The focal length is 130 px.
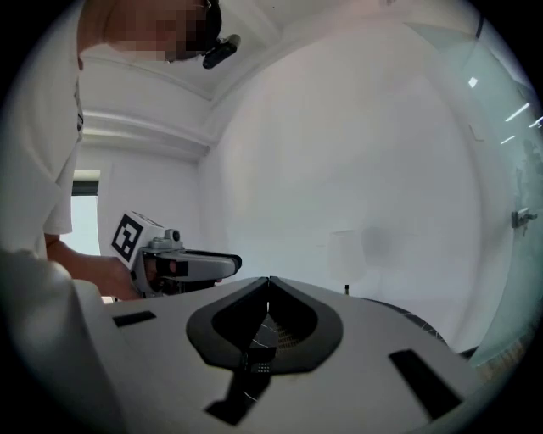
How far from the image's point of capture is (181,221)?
1.232 metres

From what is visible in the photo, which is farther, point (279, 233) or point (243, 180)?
point (243, 180)

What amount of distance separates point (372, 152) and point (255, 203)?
74.4 cm

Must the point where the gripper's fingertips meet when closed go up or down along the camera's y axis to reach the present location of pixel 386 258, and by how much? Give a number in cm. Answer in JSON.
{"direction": "down", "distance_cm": 14.9}

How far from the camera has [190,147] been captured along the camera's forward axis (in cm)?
112.5

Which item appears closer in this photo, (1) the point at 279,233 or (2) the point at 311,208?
(2) the point at 311,208

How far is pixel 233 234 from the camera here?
3.431 feet

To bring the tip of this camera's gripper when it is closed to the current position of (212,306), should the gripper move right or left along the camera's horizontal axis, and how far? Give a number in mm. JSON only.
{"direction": "left", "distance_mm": 27}

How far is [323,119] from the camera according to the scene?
58.5 cm

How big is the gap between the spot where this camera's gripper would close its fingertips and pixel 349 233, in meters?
0.443

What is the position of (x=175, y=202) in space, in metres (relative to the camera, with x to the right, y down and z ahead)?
(-1.046, -0.144, 1.193)

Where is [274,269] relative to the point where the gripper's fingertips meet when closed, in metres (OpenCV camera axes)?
(0.024, 0.314, 0.716)

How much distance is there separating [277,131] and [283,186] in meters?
0.375

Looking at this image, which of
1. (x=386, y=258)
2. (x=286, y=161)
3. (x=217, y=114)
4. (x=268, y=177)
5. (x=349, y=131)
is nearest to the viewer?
(x=386, y=258)

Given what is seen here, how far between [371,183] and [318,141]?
34.6 centimetres

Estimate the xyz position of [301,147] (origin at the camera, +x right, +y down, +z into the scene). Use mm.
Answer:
(170, -387, 676)

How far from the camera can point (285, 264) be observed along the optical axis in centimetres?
77.2

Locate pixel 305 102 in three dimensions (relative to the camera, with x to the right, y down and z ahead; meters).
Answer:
(0.205, -0.703, 0.630)

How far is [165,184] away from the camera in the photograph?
1.121 meters

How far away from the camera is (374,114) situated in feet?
1.417

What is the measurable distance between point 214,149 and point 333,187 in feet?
3.974

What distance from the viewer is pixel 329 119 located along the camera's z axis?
0.567 meters

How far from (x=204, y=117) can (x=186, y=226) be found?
4.946 feet

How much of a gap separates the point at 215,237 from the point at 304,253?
0.918 meters

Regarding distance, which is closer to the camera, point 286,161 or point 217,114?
point 286,161

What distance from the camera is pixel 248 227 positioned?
94.3 cm

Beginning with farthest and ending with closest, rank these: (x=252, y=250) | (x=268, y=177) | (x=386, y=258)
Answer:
(x=252, y=250) > (x=268, y=177) > (x=386, y=258)
